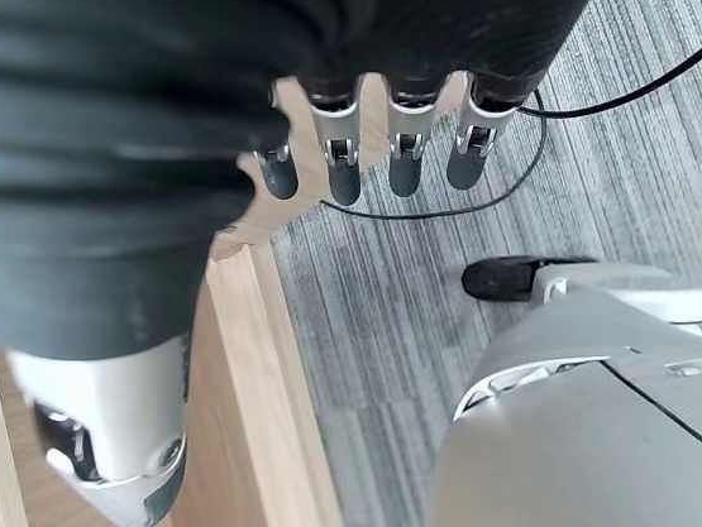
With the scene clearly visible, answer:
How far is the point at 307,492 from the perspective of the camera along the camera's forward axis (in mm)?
649

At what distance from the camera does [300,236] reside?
29.58 inches

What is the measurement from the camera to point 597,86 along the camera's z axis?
570 millimetres

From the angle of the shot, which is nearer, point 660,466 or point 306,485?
point 660,466

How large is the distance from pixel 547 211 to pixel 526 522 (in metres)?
0.565

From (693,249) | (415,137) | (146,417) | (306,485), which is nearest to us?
(146,417)

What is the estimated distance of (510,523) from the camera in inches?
3.68

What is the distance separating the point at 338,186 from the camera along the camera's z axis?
179 mm

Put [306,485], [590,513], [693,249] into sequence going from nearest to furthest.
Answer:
[590,513], [693,249], [306,485]

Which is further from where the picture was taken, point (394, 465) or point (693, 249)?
point (394, 465)

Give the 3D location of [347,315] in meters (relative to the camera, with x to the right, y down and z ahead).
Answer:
(-0.008, 0.092, 0.710)

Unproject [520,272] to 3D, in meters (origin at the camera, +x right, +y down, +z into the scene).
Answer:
(0.232, 0.013, 0.567)

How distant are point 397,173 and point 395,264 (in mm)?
491

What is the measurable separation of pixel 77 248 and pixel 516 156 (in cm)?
64.0

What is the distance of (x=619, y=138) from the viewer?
0.558 m

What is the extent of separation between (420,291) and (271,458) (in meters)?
0.385

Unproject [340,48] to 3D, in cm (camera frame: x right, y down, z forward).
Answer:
(-0.2, -3.6, 7.0)

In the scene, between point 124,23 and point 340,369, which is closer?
point 124,23

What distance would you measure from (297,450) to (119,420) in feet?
2.192

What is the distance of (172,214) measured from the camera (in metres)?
0.050

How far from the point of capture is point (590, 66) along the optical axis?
574 millimetres

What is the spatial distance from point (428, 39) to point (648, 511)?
9.9 centimetres

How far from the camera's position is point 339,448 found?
0.710 meters
